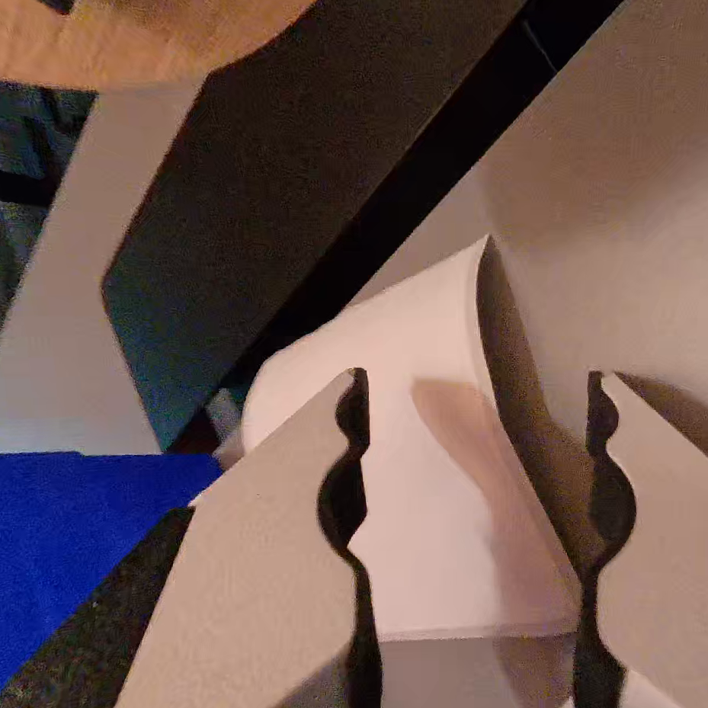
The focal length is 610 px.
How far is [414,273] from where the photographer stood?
0.623 feet

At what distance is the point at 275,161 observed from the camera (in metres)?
0.24

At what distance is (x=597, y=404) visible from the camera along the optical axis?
0.396 ft

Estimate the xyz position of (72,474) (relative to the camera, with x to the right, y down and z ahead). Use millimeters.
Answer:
(-92, 44, 229)

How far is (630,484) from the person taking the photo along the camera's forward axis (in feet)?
0.29

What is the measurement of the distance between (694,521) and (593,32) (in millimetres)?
128

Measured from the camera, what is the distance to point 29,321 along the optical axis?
41.8cm

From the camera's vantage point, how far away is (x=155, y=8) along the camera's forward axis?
0.09m

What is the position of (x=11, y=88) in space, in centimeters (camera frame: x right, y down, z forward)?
(-107.6, -83.9, 247.6)

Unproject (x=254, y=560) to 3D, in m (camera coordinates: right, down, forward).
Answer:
(-0.013, 0.029, 0.085)

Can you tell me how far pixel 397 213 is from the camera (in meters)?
0.20

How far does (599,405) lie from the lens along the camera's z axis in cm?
11.8

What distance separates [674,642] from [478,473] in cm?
9.3

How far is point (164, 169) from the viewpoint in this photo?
11.60 inches
